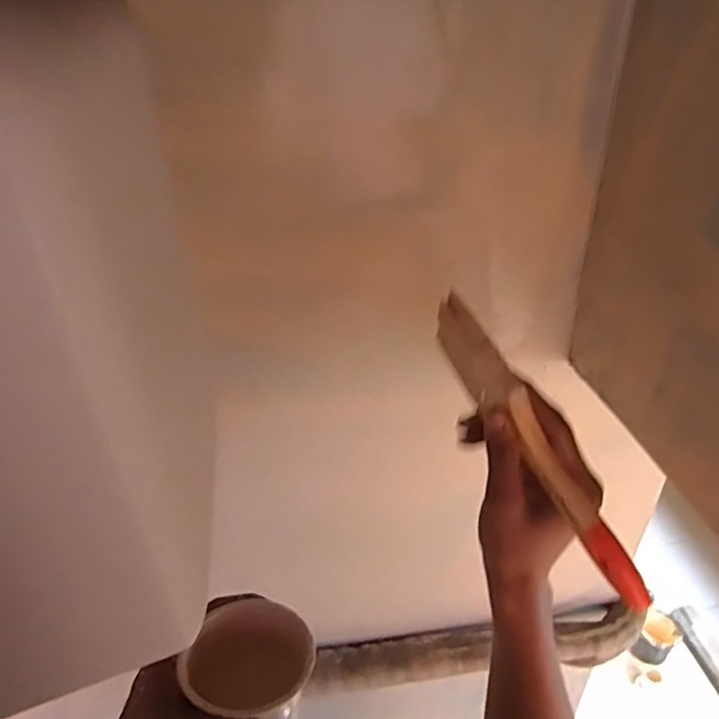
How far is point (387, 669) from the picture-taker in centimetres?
70.8

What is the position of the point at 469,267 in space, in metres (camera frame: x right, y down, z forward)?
(0.089, -0.075, 0.475)

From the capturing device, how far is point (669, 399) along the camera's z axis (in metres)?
0.405

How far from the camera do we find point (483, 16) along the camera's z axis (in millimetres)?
379

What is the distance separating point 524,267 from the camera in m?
0.478

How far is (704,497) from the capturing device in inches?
15.12

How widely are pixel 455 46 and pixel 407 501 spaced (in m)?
0.433

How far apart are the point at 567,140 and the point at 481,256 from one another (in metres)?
0.104

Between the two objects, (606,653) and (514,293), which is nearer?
(514,293)

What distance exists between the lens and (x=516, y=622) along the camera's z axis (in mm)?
380

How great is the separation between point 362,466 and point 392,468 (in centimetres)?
3.1

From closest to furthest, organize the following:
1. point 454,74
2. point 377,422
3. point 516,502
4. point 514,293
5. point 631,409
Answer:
point 516,502 → point 454,74 → point 631,409 → point 514,293 → point 377,422

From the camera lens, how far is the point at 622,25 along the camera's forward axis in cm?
38.2

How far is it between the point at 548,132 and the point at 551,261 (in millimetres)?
102

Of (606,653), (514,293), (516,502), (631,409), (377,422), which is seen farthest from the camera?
(606,653)

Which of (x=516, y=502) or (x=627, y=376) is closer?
(x=516, y=502)

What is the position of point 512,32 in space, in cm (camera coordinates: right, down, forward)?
(10.1, -21.6, 38.5)

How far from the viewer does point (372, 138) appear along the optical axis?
0.405 m

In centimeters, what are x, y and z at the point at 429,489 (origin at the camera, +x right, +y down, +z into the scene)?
(7.4, 13.7, 61.8)

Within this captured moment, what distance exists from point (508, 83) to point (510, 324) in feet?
0.640

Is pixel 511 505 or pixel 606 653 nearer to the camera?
pixel 511 505

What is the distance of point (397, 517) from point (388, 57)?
17.85 inches

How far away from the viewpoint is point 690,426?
38.9 cm
